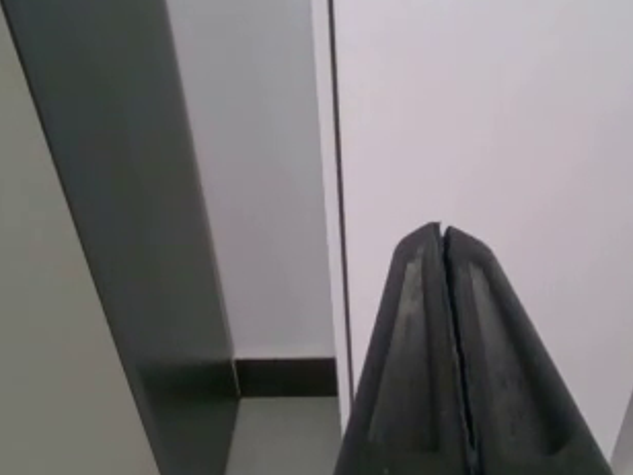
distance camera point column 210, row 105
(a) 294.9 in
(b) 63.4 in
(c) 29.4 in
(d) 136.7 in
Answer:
c
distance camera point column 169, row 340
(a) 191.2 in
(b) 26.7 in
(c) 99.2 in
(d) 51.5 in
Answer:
b
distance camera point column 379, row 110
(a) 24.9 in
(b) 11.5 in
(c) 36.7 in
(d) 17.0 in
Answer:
d
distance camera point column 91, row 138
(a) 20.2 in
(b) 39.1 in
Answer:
a
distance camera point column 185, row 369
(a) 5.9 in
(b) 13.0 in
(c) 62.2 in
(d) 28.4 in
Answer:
d
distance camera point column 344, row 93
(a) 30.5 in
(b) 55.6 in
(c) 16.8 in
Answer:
c
